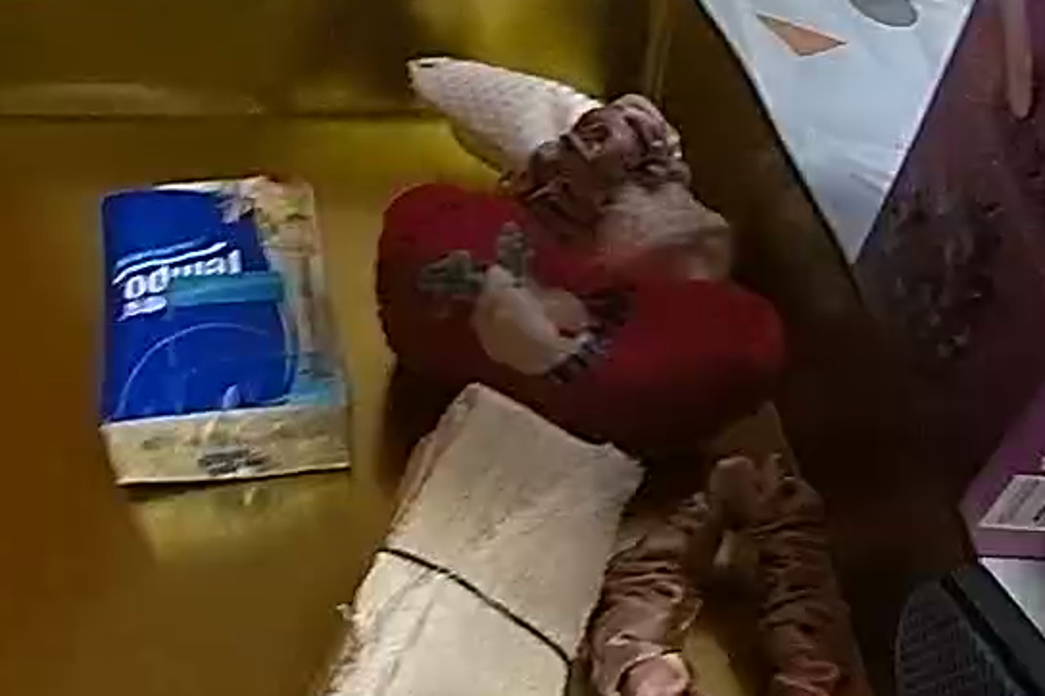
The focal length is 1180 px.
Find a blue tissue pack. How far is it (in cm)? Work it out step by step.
Pixel: (212, 333)
Edge pixels: (101, 340), (333, 324)
Size in the image = sqrt((333 - 101)^2 + (340 - 324)^2) = 233 px
Actual size: about 5.2 cm
Distance = focal length * actual size / size in the image = 1180 * 5.2 / 233 = 26.3 cm
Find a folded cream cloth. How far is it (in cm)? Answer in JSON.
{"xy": [460, 689], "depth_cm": 20.1}
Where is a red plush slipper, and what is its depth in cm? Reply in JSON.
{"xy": [575, 323], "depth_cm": 25.5}
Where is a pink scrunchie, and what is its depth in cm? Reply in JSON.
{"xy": [729, 670], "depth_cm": 23.3}
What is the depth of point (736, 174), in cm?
30.7
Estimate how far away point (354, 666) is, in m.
0.198
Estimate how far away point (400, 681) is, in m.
0.197
